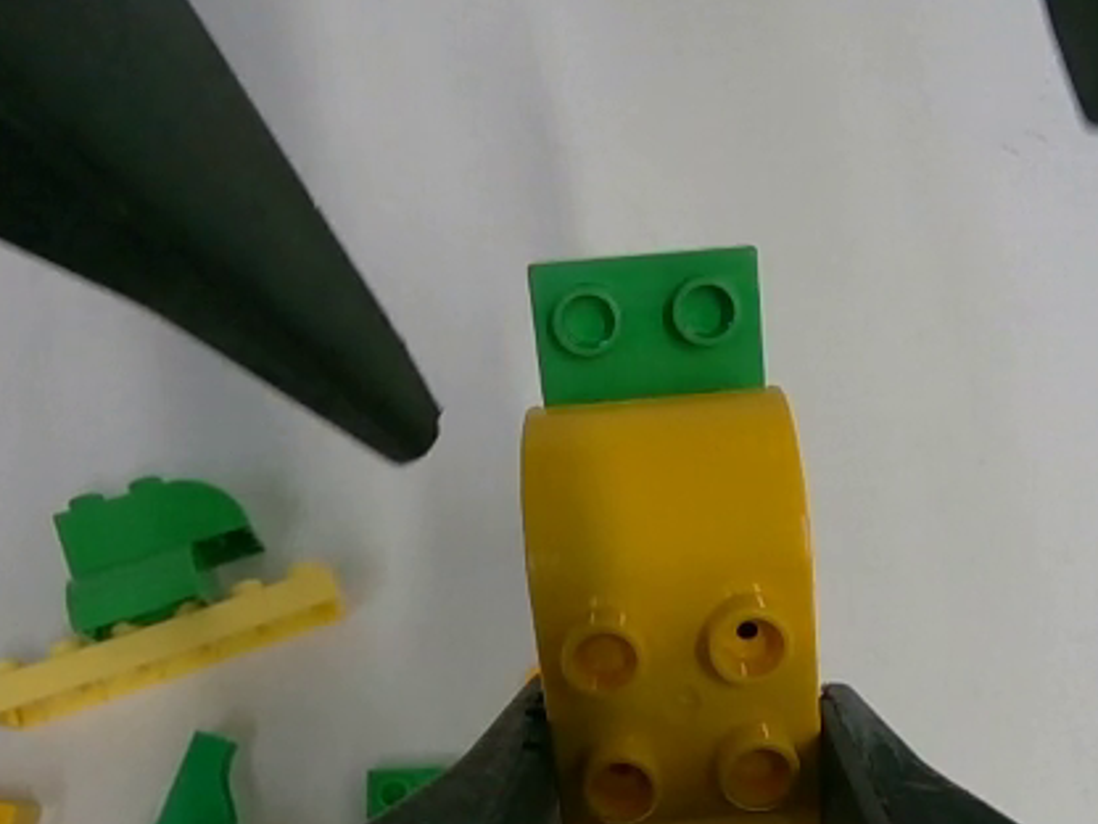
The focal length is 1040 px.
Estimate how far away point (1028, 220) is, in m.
0.429
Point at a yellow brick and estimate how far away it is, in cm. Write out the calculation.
Pixel: (669, 529)
Opposite edges: (539, 643), (815, 618)
Apparent size = sqrt((815 - 539)**2 + (643 - 618)**2) = 277 px
True size ~ 3.1 cm
Distance = focal length * true size / apparent size = 1040 * 3.1 / 277 = 11.6 cm
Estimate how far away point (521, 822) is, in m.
0.097
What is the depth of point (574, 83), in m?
0.394
